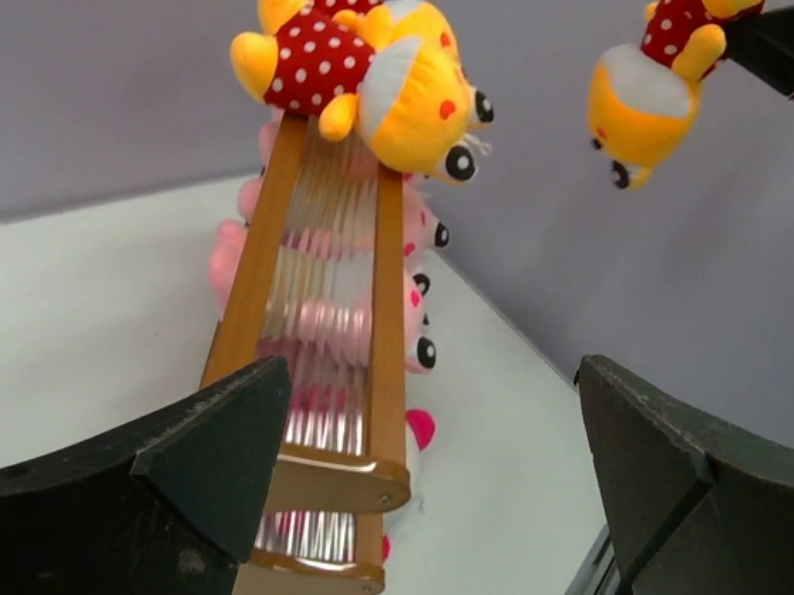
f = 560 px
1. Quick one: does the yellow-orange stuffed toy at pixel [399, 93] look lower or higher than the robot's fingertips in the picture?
The yellow-orange stuffed toy at pixel [399, 93] is higher in the picture.
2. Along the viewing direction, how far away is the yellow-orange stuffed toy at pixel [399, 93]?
0.412 m.
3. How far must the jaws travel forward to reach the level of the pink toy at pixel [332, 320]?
Something like 0.130 m.
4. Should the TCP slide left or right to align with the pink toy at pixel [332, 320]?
The answer is left.
